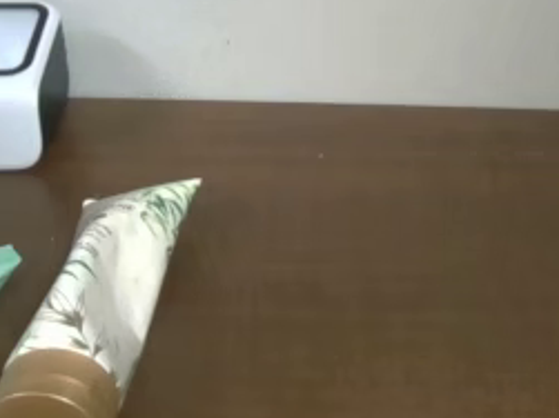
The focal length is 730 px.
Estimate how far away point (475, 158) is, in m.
0.55
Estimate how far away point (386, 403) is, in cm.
32.9
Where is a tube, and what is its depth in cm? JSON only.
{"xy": [50, 416], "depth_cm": 26.9}
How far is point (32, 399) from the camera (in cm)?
26.6
